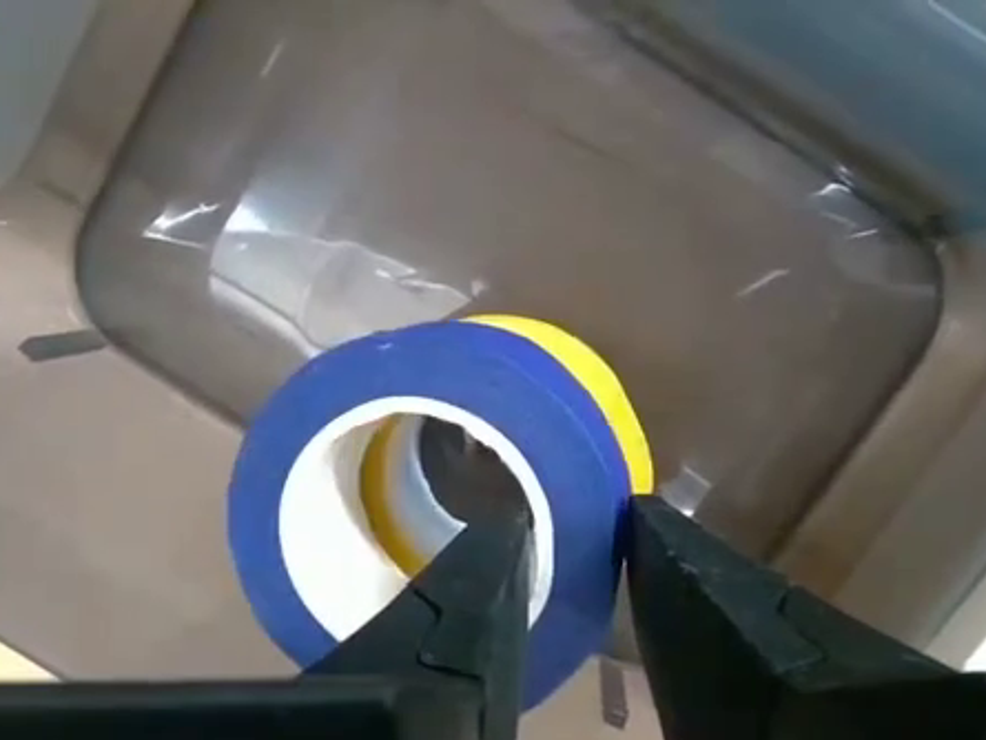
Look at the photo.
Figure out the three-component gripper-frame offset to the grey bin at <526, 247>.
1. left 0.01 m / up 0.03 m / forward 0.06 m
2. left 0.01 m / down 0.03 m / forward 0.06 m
1.
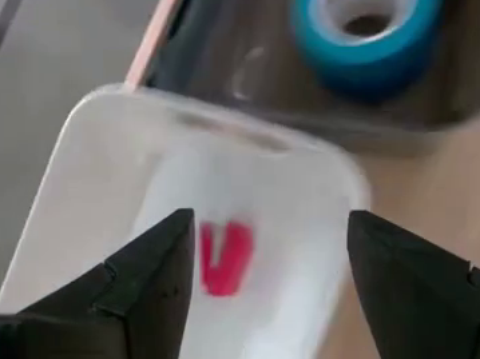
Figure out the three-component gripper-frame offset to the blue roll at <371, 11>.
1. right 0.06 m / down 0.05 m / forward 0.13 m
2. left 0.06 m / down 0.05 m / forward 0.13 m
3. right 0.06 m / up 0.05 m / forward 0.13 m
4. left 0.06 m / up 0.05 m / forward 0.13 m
3.
